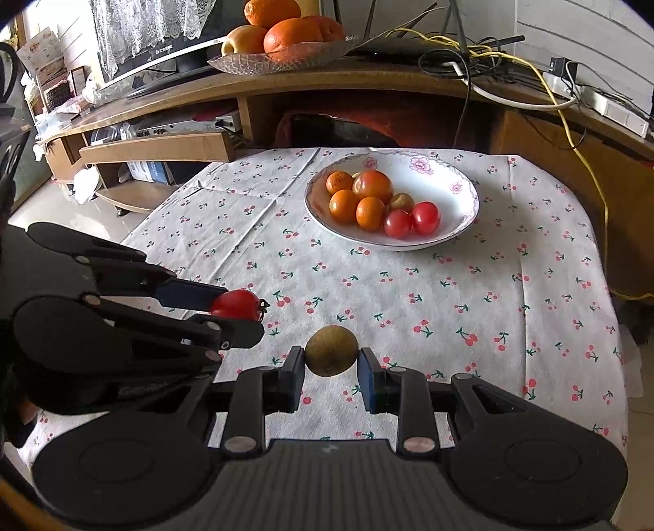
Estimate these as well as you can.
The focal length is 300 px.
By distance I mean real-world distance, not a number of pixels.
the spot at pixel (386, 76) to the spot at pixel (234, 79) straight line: 24.8 cm
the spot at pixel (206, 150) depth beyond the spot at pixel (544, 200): 16.0 cm
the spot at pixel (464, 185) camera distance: 29.9 cm
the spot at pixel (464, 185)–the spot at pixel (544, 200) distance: 12.1 cm
